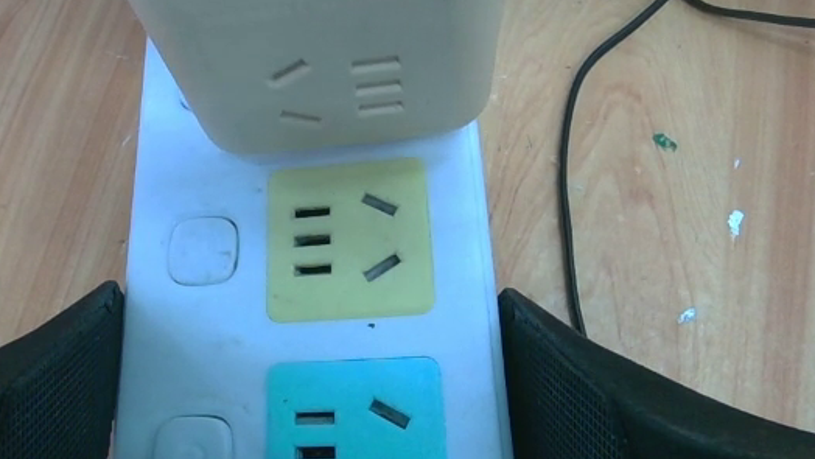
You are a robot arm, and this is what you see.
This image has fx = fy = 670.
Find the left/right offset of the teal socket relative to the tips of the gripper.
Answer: Right by 0.3in
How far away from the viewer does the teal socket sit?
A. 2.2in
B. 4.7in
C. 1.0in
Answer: B
